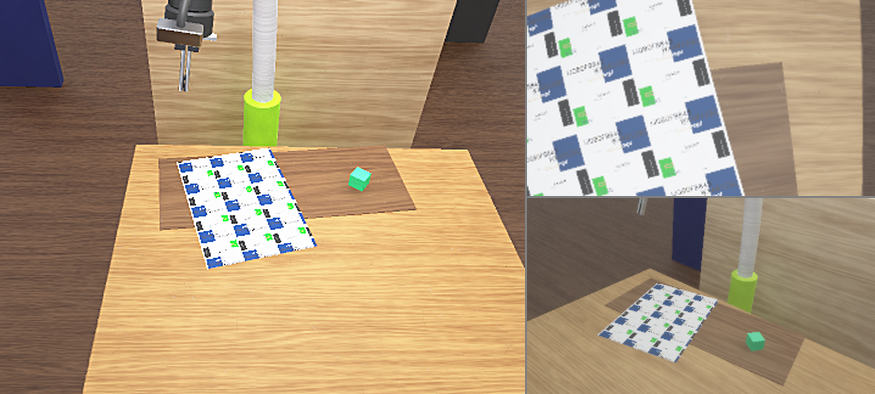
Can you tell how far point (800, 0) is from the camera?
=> 14.4 inches
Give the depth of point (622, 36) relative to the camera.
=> 14.6 inches
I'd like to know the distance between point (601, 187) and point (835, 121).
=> 9.0 inches
